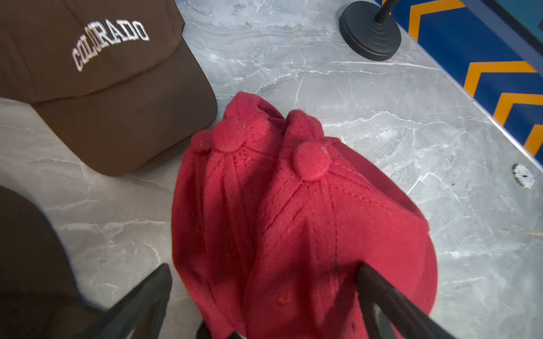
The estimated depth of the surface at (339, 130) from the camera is 10.6 in.
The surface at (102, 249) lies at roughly 6.8 in from the camera.
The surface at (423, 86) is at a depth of 13.3 in.
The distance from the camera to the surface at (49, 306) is 5.6 in.
